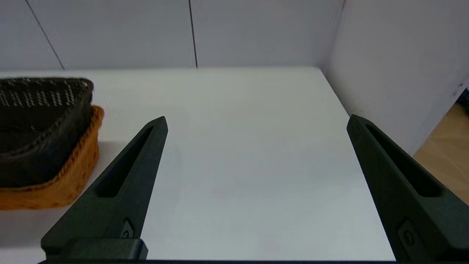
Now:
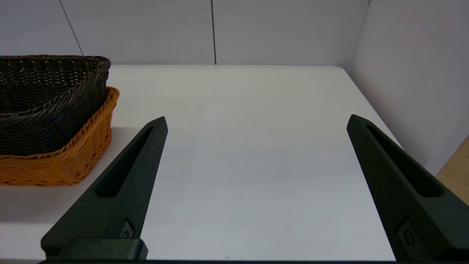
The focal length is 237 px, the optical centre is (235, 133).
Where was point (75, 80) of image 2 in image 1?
[58, 102]
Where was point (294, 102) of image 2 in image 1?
[273, 108]
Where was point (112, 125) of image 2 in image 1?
[99, 141]
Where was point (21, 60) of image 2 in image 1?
[0, 83]
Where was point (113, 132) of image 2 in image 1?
[101, 147]
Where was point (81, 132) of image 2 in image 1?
[71, 158]
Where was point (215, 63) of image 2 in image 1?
[196, 67]
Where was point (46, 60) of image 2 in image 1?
[27, 83]
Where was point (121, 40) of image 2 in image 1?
[99, 46]
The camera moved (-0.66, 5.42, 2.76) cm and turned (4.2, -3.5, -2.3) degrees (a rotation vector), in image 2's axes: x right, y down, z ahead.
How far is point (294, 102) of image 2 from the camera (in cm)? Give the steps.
Same point in image 1: (273, 108)
Lens distortion: small
With the camera's turn undone = (273, 108) rotated by (-4.2, 3.5, 2.3) degrees = (288, 127)
Disparity in y = 127 - 102 = 25 px
Pixels from centre = 127 - 133 = -6 px
Depth = (focal length * move down - pixels from centre * move ahead) / disparity = (237 * 5.42 - (-6) * 2.76) / 25 = (1284.54 - (-16.56)) / 25 = 1301.1 / 25 = 52.0 cm
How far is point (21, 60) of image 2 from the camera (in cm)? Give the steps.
Same point in image 1: (0, 83)
Lens distortion: small
With the camera's turn undone = (0, 83) rotated by (-4.2, 3.5, 2.3) degrees = (32, 95)
Disparity in y = 95 - 60 = 35 px
Pixels from centre = 95 - 133 = -38 px
Depth = (focal length * move down - pixels from centre * move ahead) / disparity = (237 * 5.42 - (-38) * 2.76) / 35 = (1284.54 - (-104.88)) / 35 = 1389.42 / 35 = 39.7 cm
